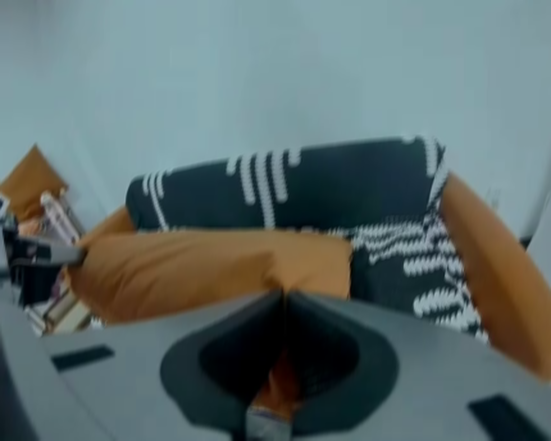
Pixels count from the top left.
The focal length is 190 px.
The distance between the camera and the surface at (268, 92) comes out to 578 mm.
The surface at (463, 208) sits 404 mm from the camera.
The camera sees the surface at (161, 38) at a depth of 518 mm.
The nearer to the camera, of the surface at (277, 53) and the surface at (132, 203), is the surface at (277, 53).
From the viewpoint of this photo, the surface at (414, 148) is 513 mm away.
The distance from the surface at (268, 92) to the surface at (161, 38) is 527 mm.
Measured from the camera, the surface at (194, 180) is 831 mm away.
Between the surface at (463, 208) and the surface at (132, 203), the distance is 1515 mm.
